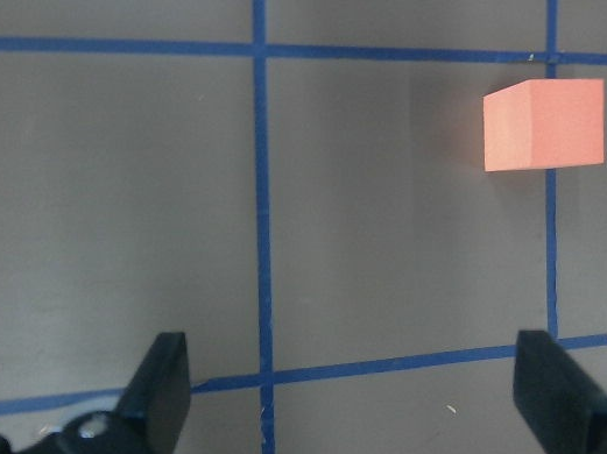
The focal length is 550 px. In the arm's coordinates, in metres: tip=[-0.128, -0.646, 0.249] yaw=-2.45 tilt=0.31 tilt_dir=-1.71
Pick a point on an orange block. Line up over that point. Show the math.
Orange block: pixel (546, 121)
Going straight down, the gripper lands at: (256, 266)
Gap right in the picture ≈ 0.199 m
Gap up in the picture ≈ 0.101 m
Picture right, in the arm's axes = (cos(yaw), sin(yaw)) = (cos(-2.45), sin(-2.45)) = (-0.770, -0.638)
Picture up, in the arm's axes = (-sin(yaw), cos(yaw)) = (0.638, -0.770)
Move = gap right × picture right + gap up × picture up = 0.199 × (-0.770, -0.638) + 0.101 × (0.638, -0.770) = (-0.089, -0.205) m
Target = tip + move = (-0.128, -0.646) + (-0.089, -0.205) = (-0.217, -0.851) m
Length of the move = √((-0.089)² + (-0.205)²) = 0.223 m
Lined up before the move (within 0.02 m)? 0.223 ≥ 0.02, so no
